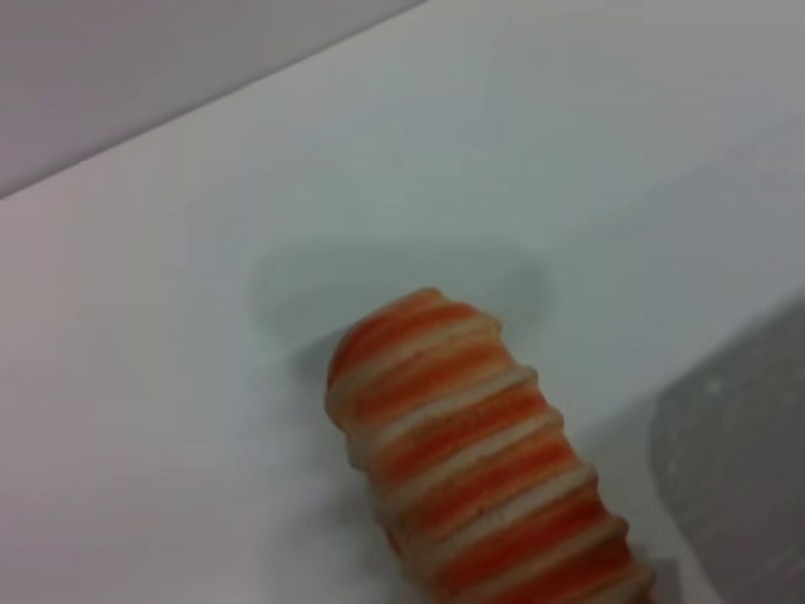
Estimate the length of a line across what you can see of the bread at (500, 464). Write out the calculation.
Actual span ≈ 6.1 cm
Opposite edges: (387, 532), (563, 427)
Span in pixels = √((563 - 387)² + (532 - 427)²) = 205 px
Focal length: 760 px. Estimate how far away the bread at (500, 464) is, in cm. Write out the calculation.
Depth = focal length × actual span / span in pixels = 760 × 6.1 / 205 = 22.6 cm
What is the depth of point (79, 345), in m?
0.28
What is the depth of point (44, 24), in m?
0.25
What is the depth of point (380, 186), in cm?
29.9
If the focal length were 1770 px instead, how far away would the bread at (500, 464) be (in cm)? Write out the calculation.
Depth = focal length × actual span / span in pixels = 1770 × 6.1 / 205 = 52.7 cm
